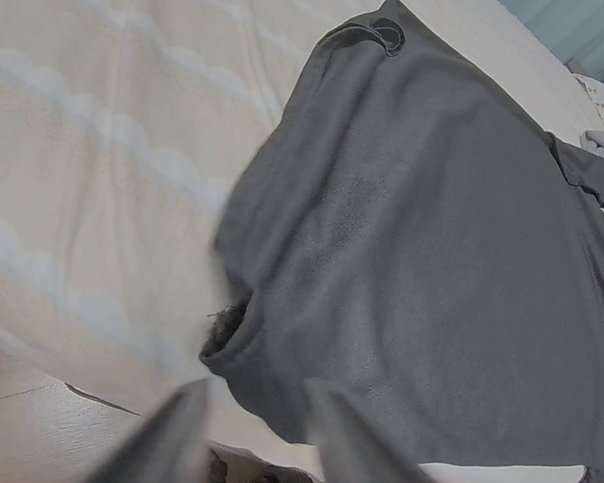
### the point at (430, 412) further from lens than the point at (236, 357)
yes

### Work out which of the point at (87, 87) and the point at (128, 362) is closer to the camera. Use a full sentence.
Between the point at (87, 87) and the point at (128, 362), the one more in the foreground is the point at (128, 362).

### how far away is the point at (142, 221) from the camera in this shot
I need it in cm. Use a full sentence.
Relative to the camera, the point at (142, 221) sits at a depth of 13 cm.

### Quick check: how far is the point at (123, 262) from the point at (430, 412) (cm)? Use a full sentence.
The 3D distance between the point at (123, 262) and the point at (430, 412) comes to 17 cm.

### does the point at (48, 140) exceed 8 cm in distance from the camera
yes

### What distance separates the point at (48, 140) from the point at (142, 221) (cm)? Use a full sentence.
From the point at (48, 140) to the point at (142, 221) it is 6 cm.

